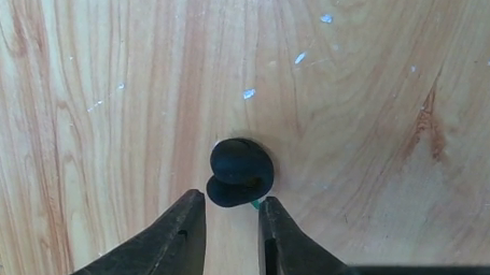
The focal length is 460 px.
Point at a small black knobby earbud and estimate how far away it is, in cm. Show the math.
Position in the image: (239, 184)
Edges: (240, 139), (240, 204)
Size in pixels = 204 - 139 = 65 px
True size ≈ 2.3 cm
Depth = focal length · true size / size in pixels = 460 · 2.3 / 65 = 16.3 cm
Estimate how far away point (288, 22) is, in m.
0.134
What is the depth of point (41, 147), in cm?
19.2
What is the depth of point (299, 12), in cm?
13.1
